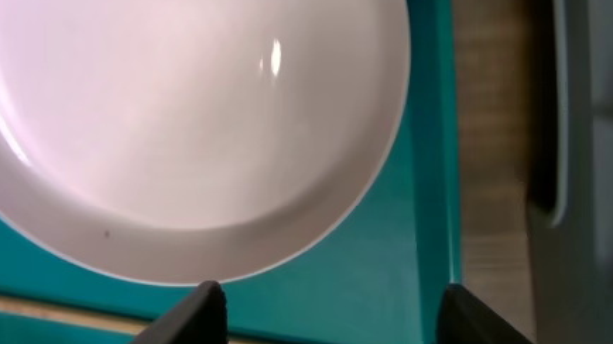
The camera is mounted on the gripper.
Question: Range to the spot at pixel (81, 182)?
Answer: 0.198 metres

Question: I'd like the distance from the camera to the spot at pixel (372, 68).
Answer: 0.166 metres

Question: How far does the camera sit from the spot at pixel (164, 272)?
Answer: 0.199 metres

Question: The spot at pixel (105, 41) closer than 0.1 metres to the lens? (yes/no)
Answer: no

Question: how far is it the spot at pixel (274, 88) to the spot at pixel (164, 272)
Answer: 0.091 metres

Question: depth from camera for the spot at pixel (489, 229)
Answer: 0.195 metres

